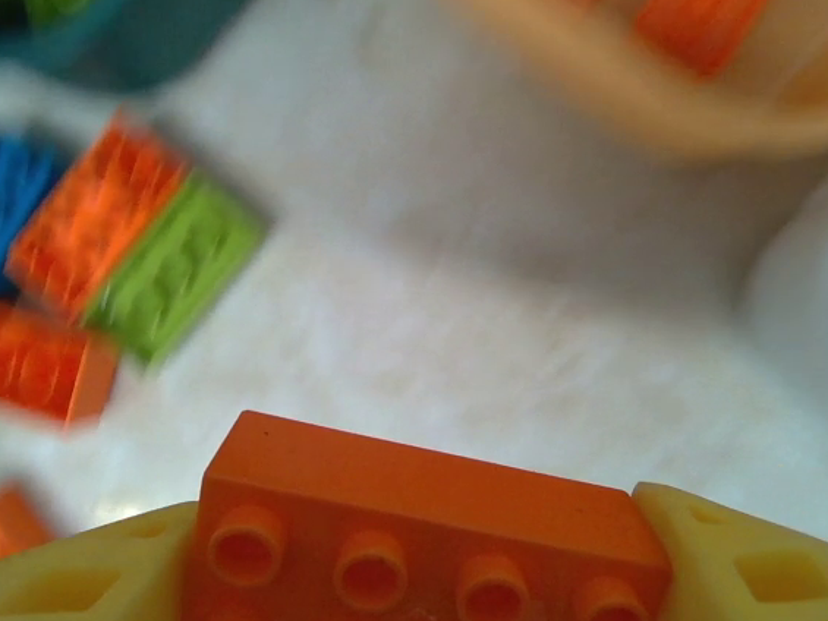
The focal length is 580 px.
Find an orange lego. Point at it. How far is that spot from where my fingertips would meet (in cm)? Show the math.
Where the fingertips would meet: pixel (407, 527), depth ≈ 9.3 cm
Orange lego: pixel (342, 544), depth ≈ 6.8 cm
Ahead = object depth - fingertip depth = 6.8 - 9.3 = -2.5 cm
Right of the fingertips ≈ -0.8 cm
Down from the fingertips ≈ -0.7 cm
Total distance = √(ahead² + right² + down²) = √((-2.5)² + (-0.8)² + (-0.7)²) = 2.7 cm
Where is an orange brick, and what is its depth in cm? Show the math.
Pixel: (115, 192)
Opposite edges: (57, 188), (131, 245)
Apparent span = √((131 - 57)² + (245 - 188)²) = 93 px
True span ≈ 3.3 cm
Distance from the camera = focal length · true span / apparent span = 580 · 3.3 / 93 = 20.6 cm
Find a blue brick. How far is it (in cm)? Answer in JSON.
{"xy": [3, 177], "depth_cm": 19.5}
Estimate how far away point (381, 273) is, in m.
0.206
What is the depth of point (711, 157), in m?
0.195
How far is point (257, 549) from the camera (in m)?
0.068
